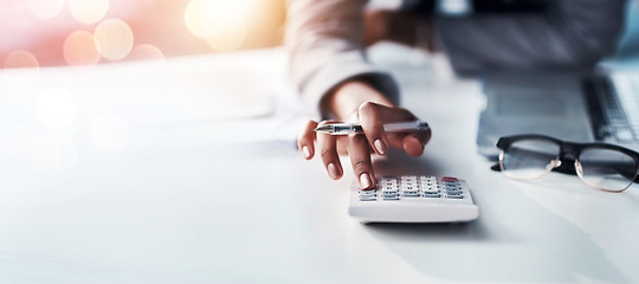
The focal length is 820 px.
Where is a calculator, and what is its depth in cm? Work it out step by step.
Pixel: (413, 200)
Edge pixels: (349, 200), (472, 200)
Size in the image = 472 - 349 = 123 px
True size ~ 10.7 cm
Distance from the camera = focal length * true size / size in the image = 820 * 10.7 / 123 = 71.3 cm
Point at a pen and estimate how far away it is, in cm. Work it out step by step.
Pixel: (359, 128)
Edge pixels: (315, 129), (427, 126)
Size in the image = sqrt((427 - 315)**2 + (129 - 126)**2) = 112 px
True size ~ 11.1 cm
Distance from the camera = focal length * true size / size in the image = 820 * 11.1 / 112 = 81.3 cm
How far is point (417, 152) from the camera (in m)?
0.833
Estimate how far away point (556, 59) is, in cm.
118.4
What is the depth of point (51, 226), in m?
0.749
